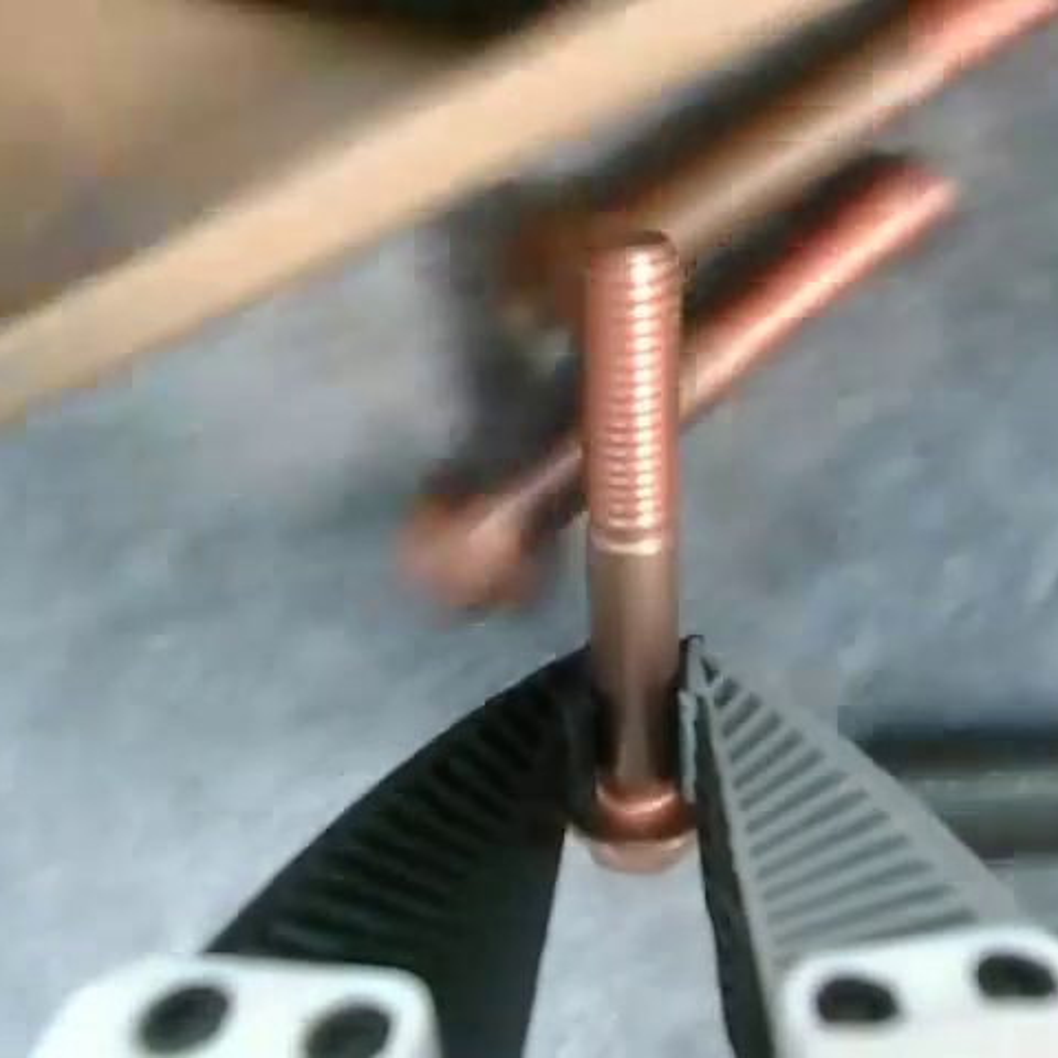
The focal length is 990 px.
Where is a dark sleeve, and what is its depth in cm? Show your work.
Location: (1015, 787)
Endpoints: (1010, 722), (1016, 857)
Apparent size = √((1016 − 1010)² + (857 − 722)²) = 135 px
Physical size ≈ 1.9 cm
Distance = focal length × physical size ÷ apparent size = 990 × 1.9 ÷ 135 = 13.9 cm
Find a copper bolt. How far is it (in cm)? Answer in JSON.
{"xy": [633, 439], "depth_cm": 10.4}
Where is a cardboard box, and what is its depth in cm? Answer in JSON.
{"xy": [289, 223], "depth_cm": 6.8}
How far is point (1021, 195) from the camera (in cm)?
11.6
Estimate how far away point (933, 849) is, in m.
0.090
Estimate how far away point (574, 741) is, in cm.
11.8
